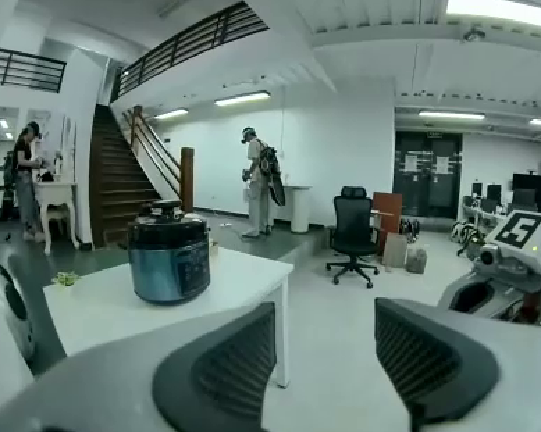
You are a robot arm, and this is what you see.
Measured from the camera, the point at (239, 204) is 4.43 m away.
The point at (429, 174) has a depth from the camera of 4.47 m.
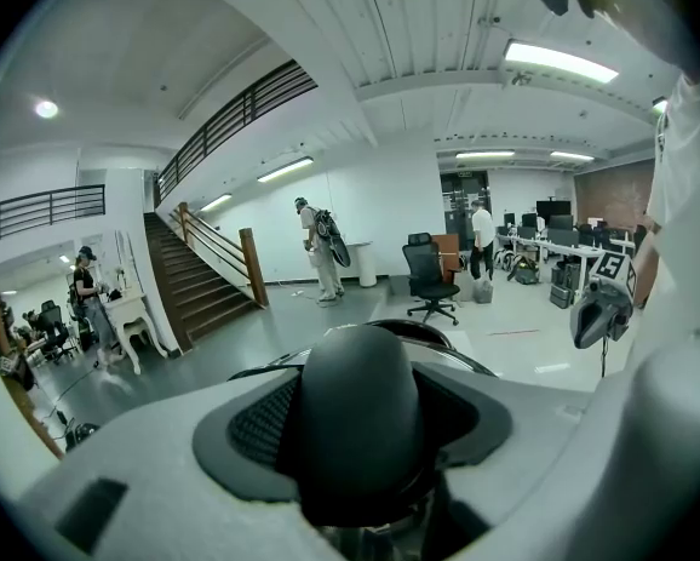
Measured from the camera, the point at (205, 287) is 2.54 m away.
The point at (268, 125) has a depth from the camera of 1.99 m.
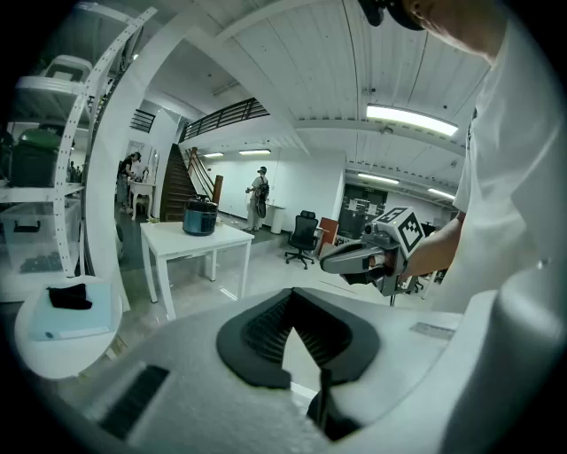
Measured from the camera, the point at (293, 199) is 3.88 m away.
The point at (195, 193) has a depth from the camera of 3.71 m.
